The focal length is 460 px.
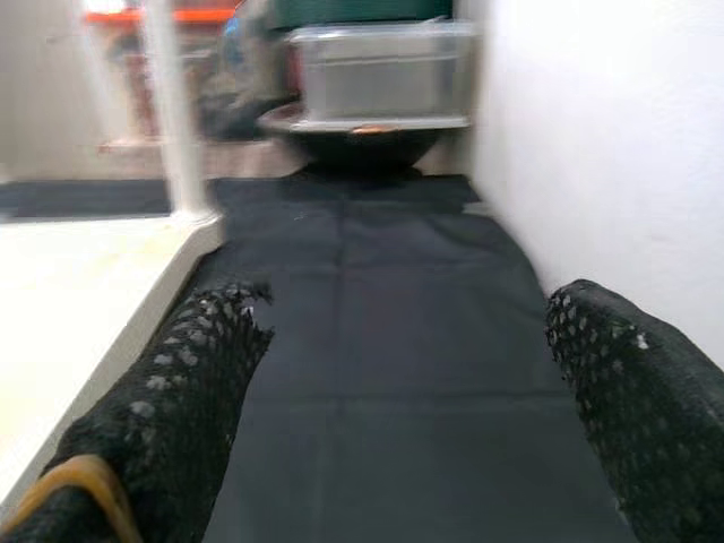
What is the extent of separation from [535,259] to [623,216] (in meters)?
0.17

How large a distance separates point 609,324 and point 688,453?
0.074 feet

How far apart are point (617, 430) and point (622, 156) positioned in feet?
1.06

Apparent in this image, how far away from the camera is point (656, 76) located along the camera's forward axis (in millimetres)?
302

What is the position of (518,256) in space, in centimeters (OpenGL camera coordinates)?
(18.0, 1.1, -53.9)

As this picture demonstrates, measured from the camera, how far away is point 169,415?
63mm

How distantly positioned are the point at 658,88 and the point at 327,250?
1.248ft

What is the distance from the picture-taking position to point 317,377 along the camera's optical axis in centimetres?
35.7

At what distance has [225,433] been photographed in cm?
7.4

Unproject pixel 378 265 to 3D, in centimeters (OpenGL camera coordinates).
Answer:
(1.6, 0.1, -53.6)

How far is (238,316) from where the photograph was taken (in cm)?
8.7

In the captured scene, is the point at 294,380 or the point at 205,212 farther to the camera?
the point at 205,212

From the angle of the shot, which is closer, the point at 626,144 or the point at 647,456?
the point at 647,456

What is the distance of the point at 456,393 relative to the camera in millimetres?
338

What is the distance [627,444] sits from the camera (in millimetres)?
74

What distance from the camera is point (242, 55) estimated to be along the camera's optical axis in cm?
104.1

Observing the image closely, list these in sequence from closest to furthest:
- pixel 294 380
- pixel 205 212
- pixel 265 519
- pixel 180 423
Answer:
pixel 180 423
pixel 265 519
pixel 294 380
pixel 205 212

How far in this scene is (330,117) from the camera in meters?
0.77

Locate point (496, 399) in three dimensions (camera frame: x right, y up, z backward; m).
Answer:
(0.094, -0.096, -0.330)

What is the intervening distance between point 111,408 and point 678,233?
0.33 m

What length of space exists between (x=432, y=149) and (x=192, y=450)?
81.3 centimetres

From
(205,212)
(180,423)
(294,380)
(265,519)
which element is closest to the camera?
(180,423)
